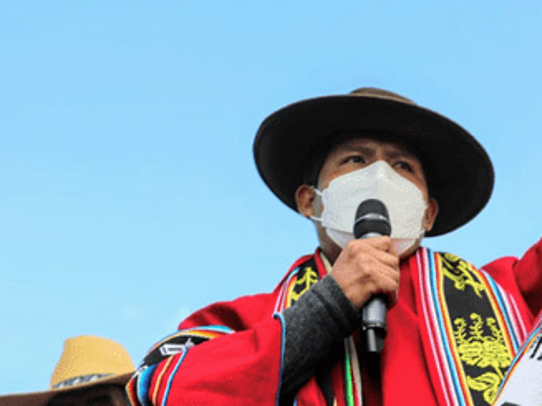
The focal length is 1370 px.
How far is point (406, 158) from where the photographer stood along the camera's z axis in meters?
4.79

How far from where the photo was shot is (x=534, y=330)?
3.75 m

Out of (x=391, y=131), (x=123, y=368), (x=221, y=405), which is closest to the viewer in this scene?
(x=221, y=405)

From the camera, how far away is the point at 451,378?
398 cm

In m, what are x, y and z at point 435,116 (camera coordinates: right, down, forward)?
(0.58, -0.31, 4.86)

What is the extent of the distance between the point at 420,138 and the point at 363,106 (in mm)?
245

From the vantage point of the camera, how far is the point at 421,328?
13.7 ft

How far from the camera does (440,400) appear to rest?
392 cm

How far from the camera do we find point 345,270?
4.03 metres

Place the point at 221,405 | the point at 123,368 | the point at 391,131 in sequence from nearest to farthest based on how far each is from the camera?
the point at 221,405 < the point at 391,131 < the point at 123,368

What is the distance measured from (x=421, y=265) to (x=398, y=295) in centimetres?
17

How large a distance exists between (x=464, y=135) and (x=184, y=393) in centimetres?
160

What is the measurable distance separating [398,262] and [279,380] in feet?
2.29

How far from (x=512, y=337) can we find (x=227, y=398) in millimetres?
958

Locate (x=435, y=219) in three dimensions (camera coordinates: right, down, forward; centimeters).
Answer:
(62, 6, 514)

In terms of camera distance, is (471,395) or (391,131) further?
(391,131)

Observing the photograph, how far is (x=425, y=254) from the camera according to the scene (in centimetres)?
451

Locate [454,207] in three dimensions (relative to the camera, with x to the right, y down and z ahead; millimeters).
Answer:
(697, 19, 5160)

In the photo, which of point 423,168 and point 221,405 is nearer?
point 221,405

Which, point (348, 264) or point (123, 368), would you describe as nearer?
point (348, 264)

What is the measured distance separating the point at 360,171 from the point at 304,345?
908 millimetres

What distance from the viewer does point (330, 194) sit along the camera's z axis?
15.3 feet

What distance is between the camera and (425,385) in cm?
398
